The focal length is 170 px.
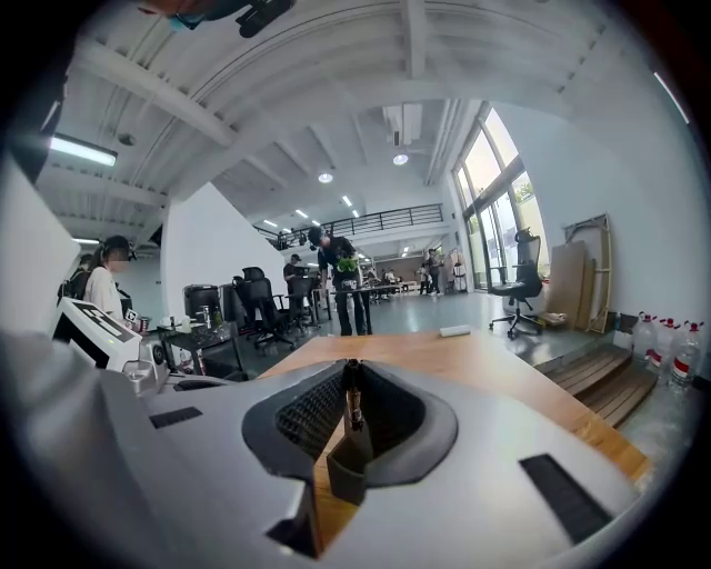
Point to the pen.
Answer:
(351, 401)

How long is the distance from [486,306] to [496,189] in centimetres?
253.7

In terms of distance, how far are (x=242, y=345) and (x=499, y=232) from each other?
5.574m

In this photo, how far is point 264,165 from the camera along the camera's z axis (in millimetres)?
4904

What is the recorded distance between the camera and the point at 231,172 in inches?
178.65

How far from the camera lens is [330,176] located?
213.01 inches

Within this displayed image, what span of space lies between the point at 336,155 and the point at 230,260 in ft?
16.149

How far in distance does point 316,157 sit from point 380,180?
2593 millimetres

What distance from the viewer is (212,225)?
2892mm

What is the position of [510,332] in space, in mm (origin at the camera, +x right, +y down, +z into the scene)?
(1710, 569, 1439)

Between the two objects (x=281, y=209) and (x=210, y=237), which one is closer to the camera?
(x=210, y=237)

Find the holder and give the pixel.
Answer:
(347, 472)

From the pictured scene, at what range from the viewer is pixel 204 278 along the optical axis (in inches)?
101.98

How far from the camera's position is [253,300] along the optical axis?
6.073ft

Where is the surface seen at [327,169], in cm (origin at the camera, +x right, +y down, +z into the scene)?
(-118.6, -449.1, 592.8)

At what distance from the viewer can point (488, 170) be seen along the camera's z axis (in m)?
2.887

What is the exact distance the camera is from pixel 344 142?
464.0 centimetres

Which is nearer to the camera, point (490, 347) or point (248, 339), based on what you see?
point (490, 347)

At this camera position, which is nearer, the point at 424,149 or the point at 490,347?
the point at 490,347
